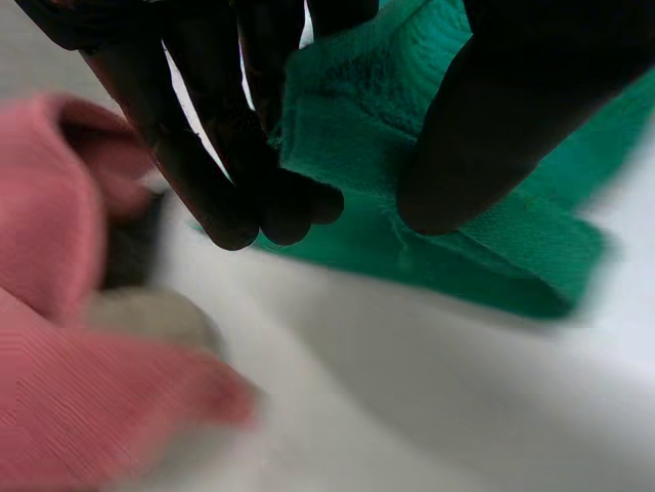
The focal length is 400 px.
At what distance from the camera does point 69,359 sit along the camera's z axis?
0.18m

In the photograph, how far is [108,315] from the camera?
8.29 inches

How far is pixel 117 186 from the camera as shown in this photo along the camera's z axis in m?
0.27

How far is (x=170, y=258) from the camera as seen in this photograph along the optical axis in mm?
315

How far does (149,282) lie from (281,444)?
0.558 feet

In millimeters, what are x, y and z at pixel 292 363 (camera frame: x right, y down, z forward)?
(-21, 65, 229)

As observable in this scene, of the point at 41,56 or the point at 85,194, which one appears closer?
the point at 85,194

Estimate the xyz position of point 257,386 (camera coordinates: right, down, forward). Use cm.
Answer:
(-4.0, 7.8, 22.8)

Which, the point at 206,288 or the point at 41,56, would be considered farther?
the point at 41,56

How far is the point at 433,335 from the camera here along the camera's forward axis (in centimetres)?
21.2

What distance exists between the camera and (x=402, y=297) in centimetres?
22.7

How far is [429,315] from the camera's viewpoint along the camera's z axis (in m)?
0.22

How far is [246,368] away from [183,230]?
0.14 meters

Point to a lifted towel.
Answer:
[491,257]

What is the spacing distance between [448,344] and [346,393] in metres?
0.06

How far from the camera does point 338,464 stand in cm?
19.6

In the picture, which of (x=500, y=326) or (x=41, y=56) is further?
(x=41, y=56)

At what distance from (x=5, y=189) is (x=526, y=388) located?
306 millimetres
